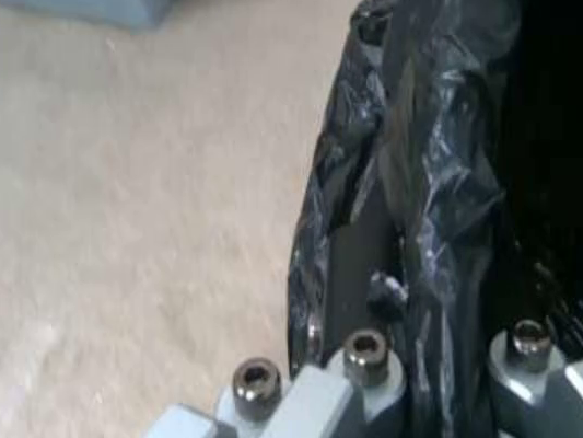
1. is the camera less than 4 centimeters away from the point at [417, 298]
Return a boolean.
false
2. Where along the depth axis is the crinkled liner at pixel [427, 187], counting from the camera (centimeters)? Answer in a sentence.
The range from the camera to the crinkled liner at pixel [427, 187] is 10.3 centimeters.
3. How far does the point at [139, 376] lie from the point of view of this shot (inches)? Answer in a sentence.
The point at [139, 376] is at a depth of 21.2 inches.
